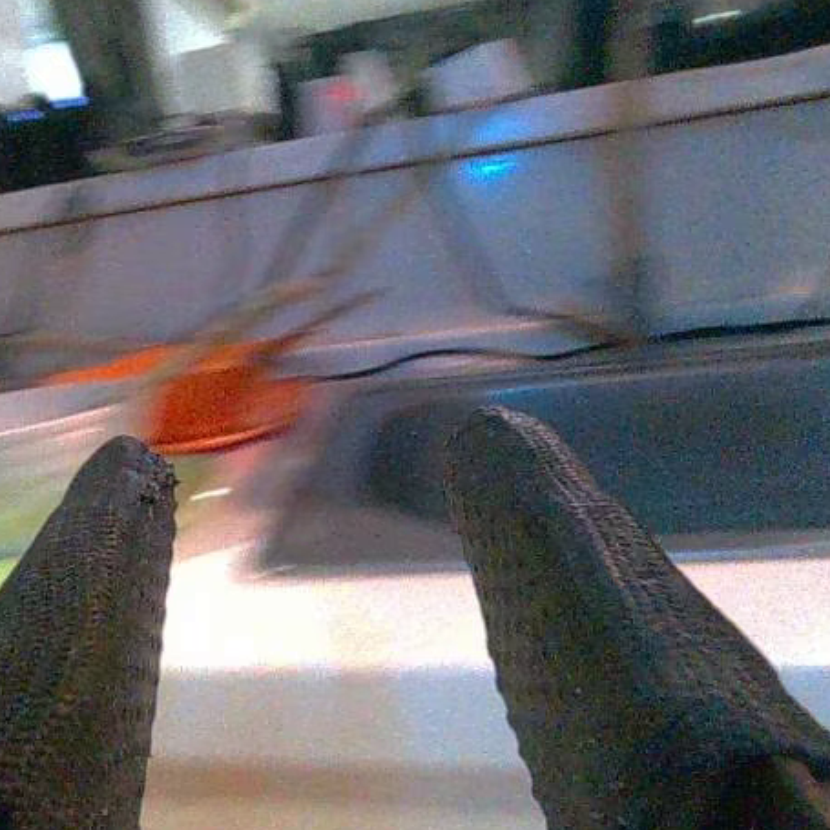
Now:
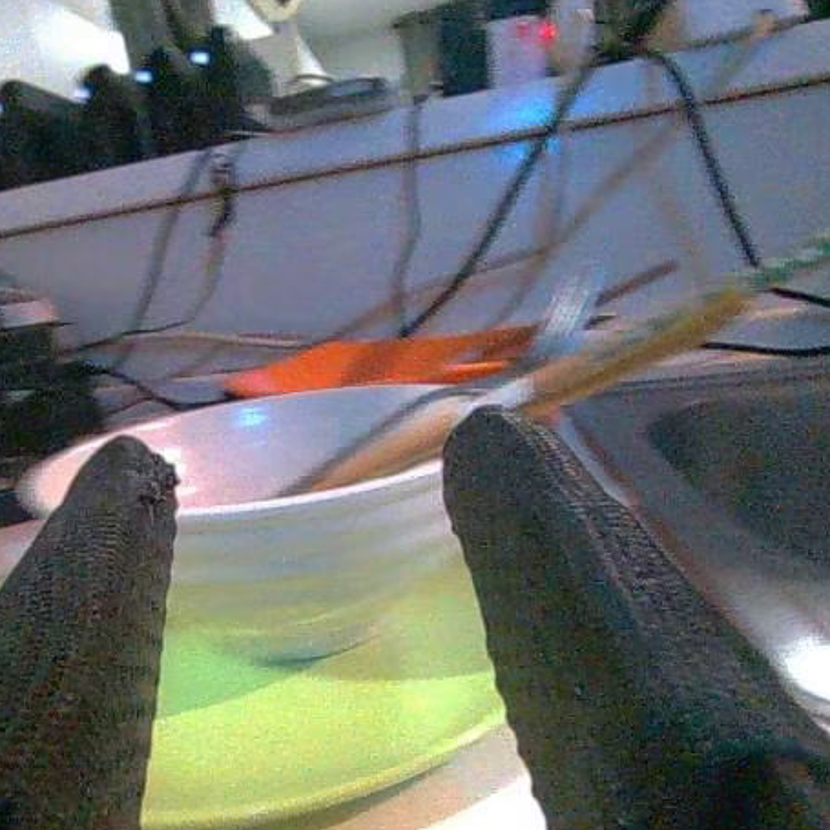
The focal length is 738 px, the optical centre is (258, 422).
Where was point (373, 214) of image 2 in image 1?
[204, 239]
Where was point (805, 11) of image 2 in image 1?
[520, 90]
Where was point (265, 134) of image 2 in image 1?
[121, 170]
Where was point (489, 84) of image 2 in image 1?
[302, 133]
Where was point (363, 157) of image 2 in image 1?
[194, 192]
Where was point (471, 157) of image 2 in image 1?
[280, 194]
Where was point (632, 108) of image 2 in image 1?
[400, 159]
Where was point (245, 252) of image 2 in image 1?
[102, 269]
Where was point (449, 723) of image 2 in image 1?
hidden
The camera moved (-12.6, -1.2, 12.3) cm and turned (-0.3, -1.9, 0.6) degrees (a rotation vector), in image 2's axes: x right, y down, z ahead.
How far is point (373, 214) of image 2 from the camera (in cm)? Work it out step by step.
Same point in image 1: (204, 239)
Lens distortion: small
With the camera's turn undone = (204, 239) rotated by (0.3, 1.9, -0.6) degrees = (227, 236)
Disparity in x = 227 - 373 = -146 px
Pixels from centre = 227 - 258 = -31 px
Depth = (focal length · move right - pixels from centre · move ahead) / disparity = (738 · (-12.6) - (-31) · 12.3) / (-146) = (-9298.8 - (-381.3)) / (-146) = -8917.5 / (-146) = 61.1 cm
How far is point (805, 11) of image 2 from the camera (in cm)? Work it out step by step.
Same point in image 1: (520, 90)
Lens distortion: small
With the camera's turn undone = (520, 90) rotated by (0.3, 1.9, -0.6) degrees = (545, 78)
Disparity in x = 545 - 805 = -260 px
Pixels from centre = 545 - 258 = 287 px
Depth = (focal length · move right - pixels from centre · move ahead) / disparity = (738 · (-12.6) - 287 · 12.3) / (-260) = (-9298.8 - 3530.1) / (-260) = -12828.9 / (-260) = 49.3 cm
